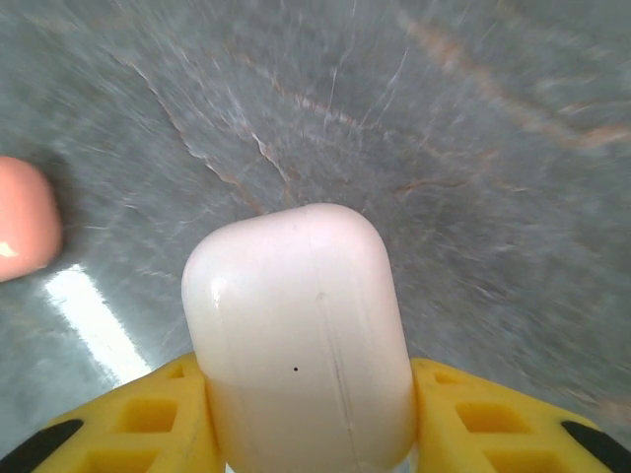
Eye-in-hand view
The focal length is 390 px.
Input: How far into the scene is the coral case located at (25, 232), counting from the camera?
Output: 136 mm
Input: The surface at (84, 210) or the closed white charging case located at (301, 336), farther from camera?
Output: the surface at (84, 210)
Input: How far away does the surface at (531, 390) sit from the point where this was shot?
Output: 155 mm
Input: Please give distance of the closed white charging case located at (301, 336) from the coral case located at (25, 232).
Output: 121 mm
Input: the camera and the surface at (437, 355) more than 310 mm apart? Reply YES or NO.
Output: NO
